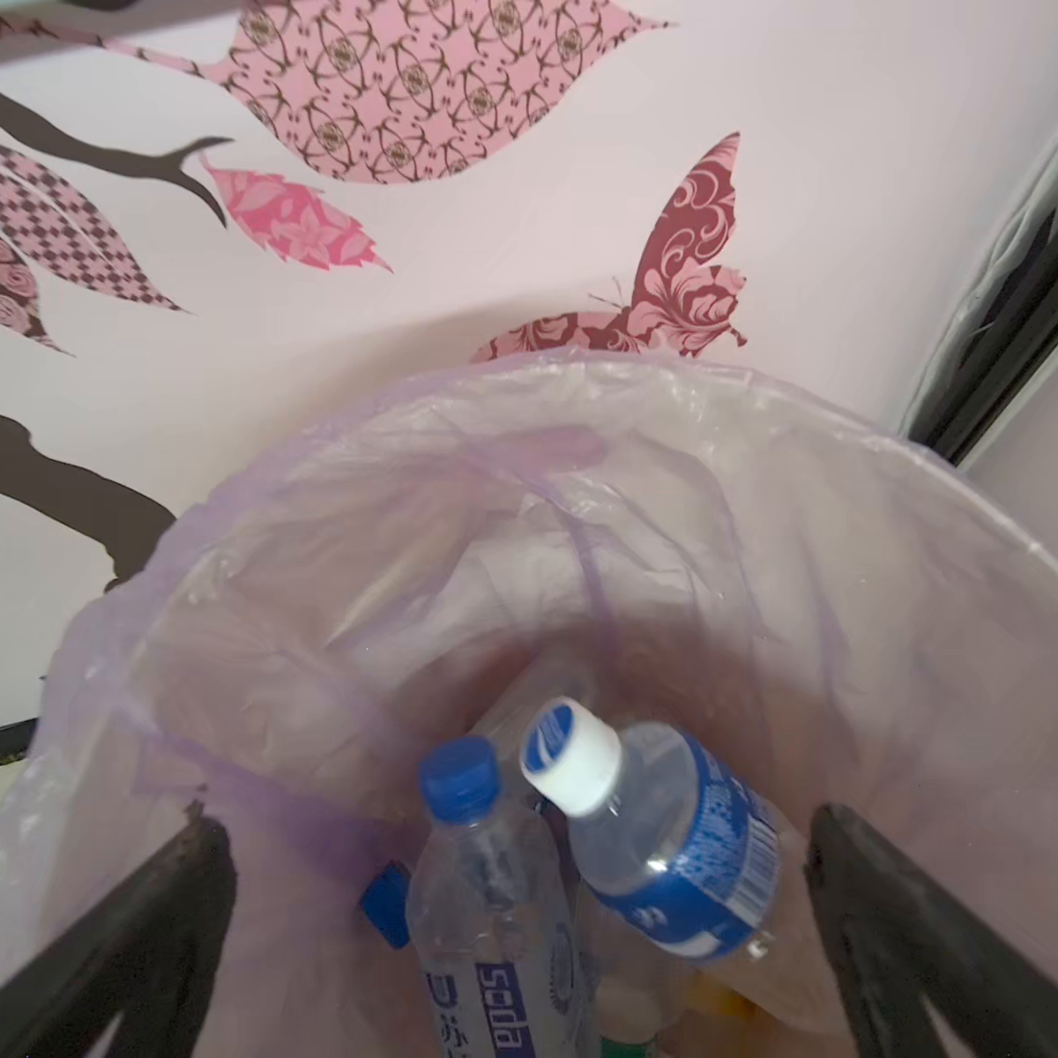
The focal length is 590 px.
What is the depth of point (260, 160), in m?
0.242
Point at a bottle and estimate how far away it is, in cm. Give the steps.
Location: (486, 894)
Edge pixels: (407, 923), (562, 889)
Span in pixels = sqrt((562 - 407)^2 + (923 - 889)^2) = 159 px
True span: about 6.4 cm
Distance from the camera = focal length * true span / span in pixels = 590 * 6.4 / 159 = 23.7 cm
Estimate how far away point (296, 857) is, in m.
0.233
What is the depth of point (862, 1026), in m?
0.082
